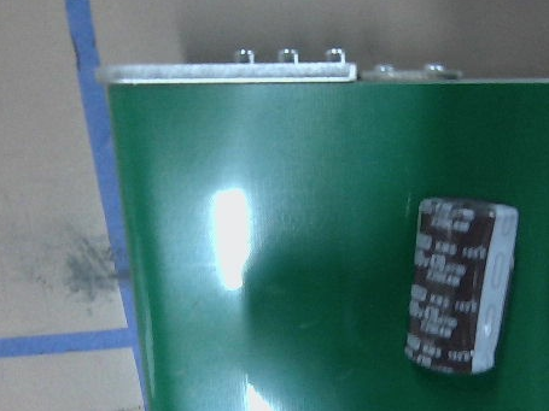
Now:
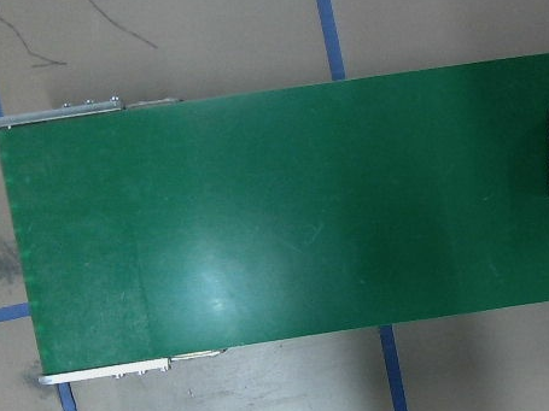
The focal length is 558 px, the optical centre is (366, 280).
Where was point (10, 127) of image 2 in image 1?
[144, 84]
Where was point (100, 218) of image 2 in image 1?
[285, 267]
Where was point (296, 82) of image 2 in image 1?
out of view
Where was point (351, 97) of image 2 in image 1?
out of view
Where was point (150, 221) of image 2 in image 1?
[368, 280]
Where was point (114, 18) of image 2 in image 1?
out of view
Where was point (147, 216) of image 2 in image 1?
[365, 272]
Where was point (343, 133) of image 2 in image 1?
out of view
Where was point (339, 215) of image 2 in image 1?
out of view
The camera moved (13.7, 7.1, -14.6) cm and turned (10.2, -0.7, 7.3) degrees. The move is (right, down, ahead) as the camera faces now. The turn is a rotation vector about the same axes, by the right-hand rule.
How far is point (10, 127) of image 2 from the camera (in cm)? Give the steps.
Same point in image 1: (144, 84)
Lens distortion: small
Corrected for the turn = (144, 84) rotated by (-10.2, 0.7, -7.3) degrees = (145, 218)
Shift in x = 145 − 10 = 135 px
Pixels from centre = 145 − 366 = -221 px
Depth = (focal length × move right − pixels from centre × move ahead) / shift = (558 × 13.7 − (-221) × (-14.6)) / 135 = (7644.6 − 3226.6) / 135 = 4418 / 135 = 32.7 cm
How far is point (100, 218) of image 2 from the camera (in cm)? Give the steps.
Same point in image 1: (285, 267)
Lens distortion: small
Corrected for the turn = (285, 267) rotated by (-10.2, 0.7, -7.3) degrees = (296, 377)
Shift in x = 296 − 100 = 196 px
Pixels from centre = 296 − 366 = -70 px
Depth = (focal length × move right − pixels from centre × move ahead) / shift = (558 × 13.7 − (-70) × (-14.6)) / 196 = (7644.6 − 1022) / 196 = 6622.6 / 196 = 33.8 cm
